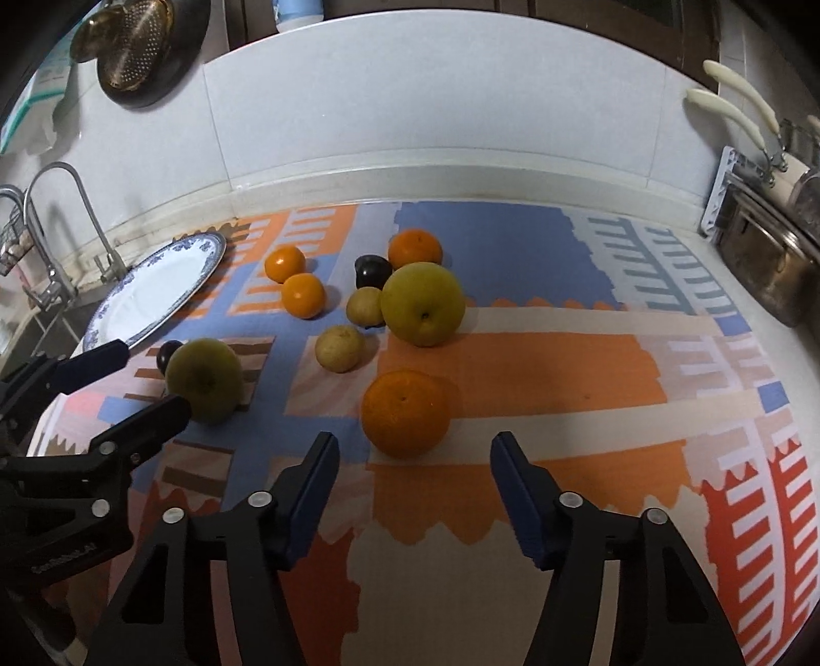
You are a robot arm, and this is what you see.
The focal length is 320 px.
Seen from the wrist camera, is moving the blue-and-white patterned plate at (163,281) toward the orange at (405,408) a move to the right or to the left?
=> right
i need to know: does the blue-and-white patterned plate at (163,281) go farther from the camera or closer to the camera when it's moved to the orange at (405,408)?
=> closer
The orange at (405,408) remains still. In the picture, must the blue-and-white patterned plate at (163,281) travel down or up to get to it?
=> down
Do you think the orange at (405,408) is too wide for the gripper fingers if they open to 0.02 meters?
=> yes
